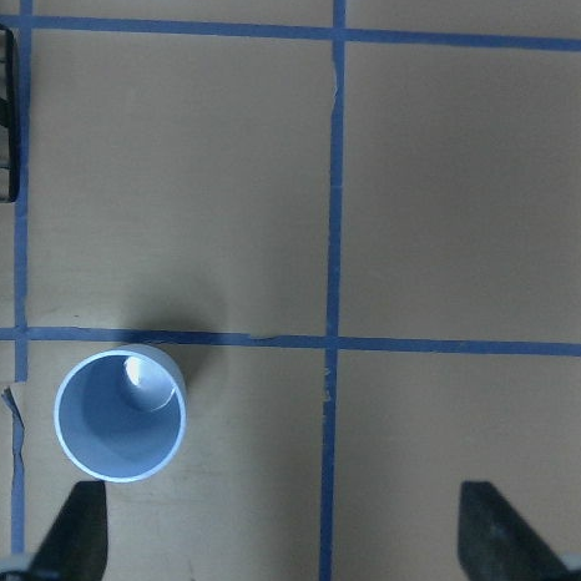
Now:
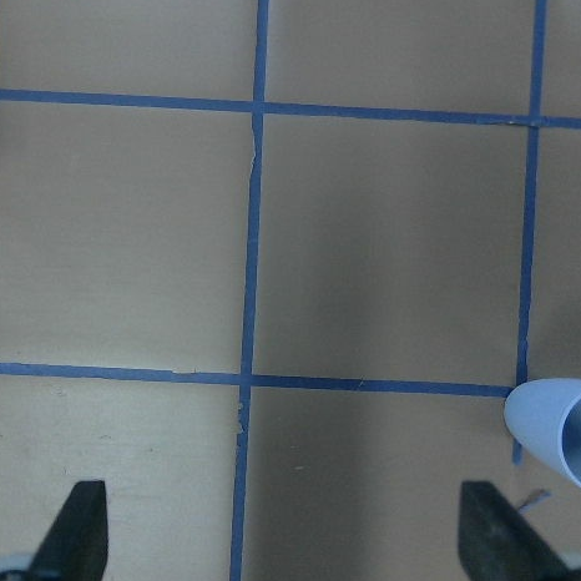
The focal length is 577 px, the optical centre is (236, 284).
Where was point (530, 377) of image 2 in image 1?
out of view
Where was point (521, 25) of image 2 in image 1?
out of view
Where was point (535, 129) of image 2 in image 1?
out of view
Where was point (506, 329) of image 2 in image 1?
out of view
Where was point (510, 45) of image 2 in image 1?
out of view
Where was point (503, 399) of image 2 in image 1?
out of view
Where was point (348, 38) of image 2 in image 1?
out of view
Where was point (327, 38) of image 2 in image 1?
out of view
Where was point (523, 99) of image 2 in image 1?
out of view
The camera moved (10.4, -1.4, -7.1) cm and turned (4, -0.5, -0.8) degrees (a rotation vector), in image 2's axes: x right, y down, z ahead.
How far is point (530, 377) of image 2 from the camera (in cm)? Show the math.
In image 1: out of view, so can't triangulate
Depth by eye ~ 50.8 cm
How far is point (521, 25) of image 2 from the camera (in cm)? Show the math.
In image 1: out of view, so can't triangulate
Depth by eye ~ 51.1 cm
